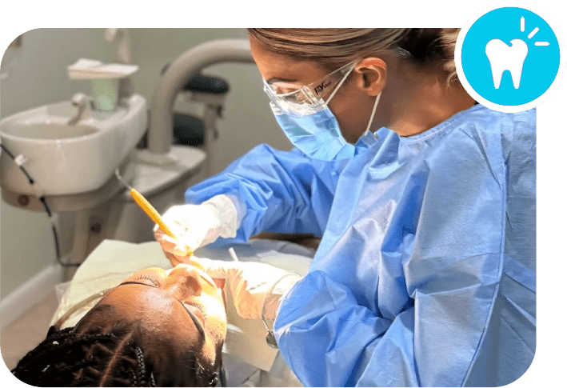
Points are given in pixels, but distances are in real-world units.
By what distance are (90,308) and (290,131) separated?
24.8 inches

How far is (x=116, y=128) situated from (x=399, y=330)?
87cm

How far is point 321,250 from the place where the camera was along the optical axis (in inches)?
57.2

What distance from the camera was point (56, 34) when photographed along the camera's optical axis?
4.62 feet

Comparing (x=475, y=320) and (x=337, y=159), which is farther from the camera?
(x=337, y=159)

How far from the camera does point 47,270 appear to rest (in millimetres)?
1482

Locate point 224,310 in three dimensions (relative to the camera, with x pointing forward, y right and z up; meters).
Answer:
(1.40, -0.14, -0.28)

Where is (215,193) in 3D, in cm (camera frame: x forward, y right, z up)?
(156, -18, 0)

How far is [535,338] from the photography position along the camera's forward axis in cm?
128

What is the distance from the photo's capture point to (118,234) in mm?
1510

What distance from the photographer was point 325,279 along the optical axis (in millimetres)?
1312

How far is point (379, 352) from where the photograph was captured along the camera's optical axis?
1.19m

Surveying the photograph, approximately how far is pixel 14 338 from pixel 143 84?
69 centimetres

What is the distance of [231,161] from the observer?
60.9 inches

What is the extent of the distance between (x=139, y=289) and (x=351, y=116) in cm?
62

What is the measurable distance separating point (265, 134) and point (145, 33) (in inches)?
15.1

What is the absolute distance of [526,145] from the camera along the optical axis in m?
1.24

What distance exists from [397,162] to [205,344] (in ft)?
1.97

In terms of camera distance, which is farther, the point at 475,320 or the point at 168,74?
the point at 168,74

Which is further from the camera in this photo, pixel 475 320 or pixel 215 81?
pixel 215 81

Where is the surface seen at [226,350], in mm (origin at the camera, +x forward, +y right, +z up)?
(1407, -137, -375)
